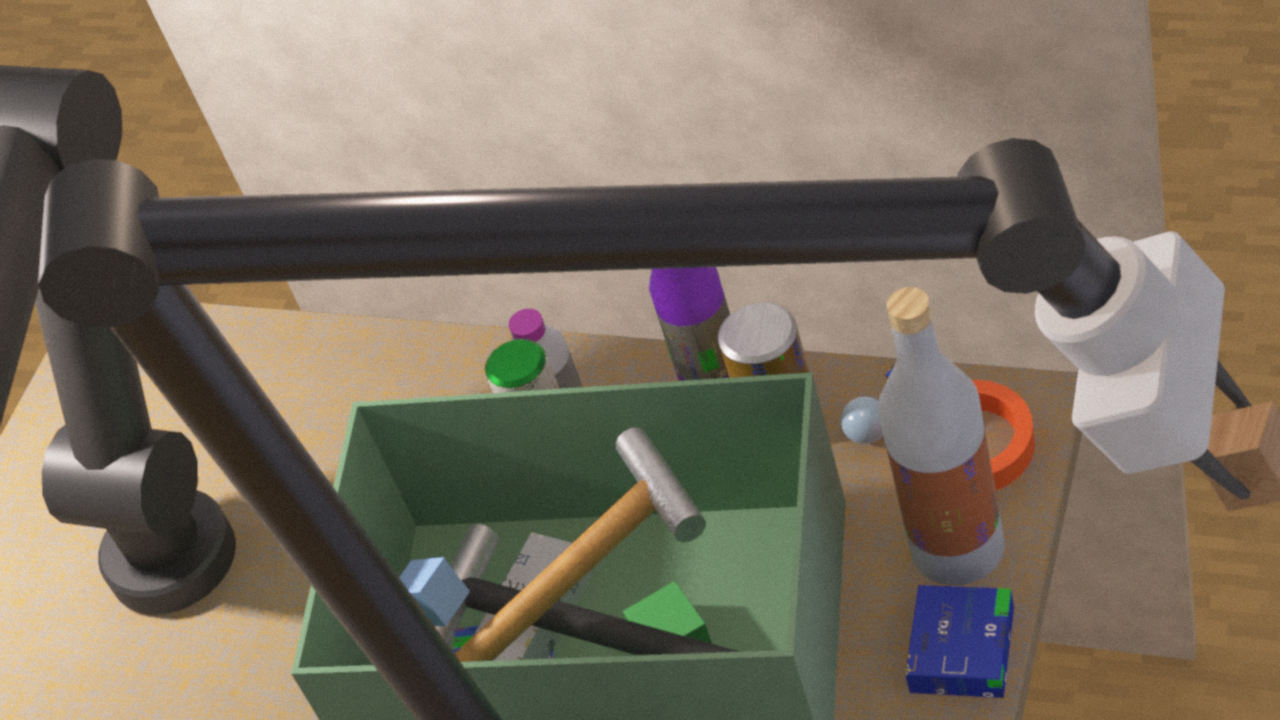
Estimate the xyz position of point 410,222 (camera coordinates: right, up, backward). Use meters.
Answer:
(-0.117, 0.070, -1.193)

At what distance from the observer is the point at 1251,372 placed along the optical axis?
121.28 inches

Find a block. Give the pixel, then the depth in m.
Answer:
(435, 588), 1.822 m

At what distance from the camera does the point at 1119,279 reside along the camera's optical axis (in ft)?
4.29

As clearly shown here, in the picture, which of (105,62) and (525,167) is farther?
(105,62)

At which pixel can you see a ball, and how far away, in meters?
(862, 420), 1.949 meters

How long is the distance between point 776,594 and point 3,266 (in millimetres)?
659

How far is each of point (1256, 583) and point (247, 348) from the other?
1339 mm

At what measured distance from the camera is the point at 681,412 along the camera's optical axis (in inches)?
73.42

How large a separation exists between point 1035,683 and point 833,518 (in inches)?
41.89

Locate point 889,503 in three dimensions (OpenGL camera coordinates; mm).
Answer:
(207, -119, -1932)

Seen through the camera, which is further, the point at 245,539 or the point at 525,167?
the point at 525,167

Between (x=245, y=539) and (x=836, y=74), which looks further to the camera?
(x=836, y=74)

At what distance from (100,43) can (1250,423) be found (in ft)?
9.97

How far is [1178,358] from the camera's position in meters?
1.32

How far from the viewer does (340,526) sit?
1.35 metres

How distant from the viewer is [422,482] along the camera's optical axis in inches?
77.71

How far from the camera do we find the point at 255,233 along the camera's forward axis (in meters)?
1.18

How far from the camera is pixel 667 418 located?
73.73 inches
